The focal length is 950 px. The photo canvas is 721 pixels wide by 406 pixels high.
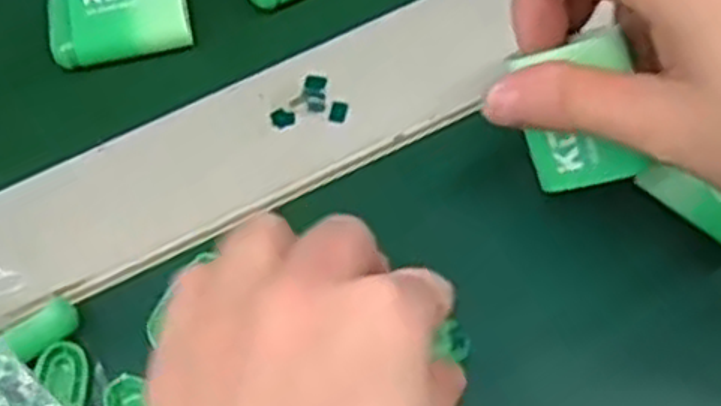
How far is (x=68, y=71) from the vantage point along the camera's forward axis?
0.36 metres

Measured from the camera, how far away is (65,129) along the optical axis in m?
0.35

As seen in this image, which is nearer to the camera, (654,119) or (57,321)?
(654,119)

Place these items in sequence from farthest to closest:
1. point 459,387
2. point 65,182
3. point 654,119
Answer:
point 65,182, point 459,387, point 654,119

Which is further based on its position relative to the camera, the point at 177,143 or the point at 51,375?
the point at 177,143

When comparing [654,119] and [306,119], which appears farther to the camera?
[306,119]

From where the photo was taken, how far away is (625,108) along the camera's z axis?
0.25 m

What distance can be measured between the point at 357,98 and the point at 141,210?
0.09m

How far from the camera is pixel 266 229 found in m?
0.25

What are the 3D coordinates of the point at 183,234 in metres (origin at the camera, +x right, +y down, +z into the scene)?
(-0.059, 0.011, 0.320)

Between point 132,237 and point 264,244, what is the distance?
8.7 centimetres

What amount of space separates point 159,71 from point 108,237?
0.08 m

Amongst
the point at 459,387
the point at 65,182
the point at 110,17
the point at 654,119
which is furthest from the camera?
the point at 110,17

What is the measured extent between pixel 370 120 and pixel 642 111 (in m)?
0.11

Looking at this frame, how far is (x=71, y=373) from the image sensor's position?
0.29 metres

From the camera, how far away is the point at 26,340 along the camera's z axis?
0.28m

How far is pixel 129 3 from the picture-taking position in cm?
35.4

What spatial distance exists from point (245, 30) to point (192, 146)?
59 millimetres

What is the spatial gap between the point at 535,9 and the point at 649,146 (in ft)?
0.17

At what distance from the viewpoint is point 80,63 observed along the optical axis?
353mm

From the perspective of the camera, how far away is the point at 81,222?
0.31 metres

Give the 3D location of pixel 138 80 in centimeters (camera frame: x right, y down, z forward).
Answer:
(-8.3, -4.6, 35.8)

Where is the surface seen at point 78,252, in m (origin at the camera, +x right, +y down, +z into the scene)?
(-0.092, 0.016, 0.310)
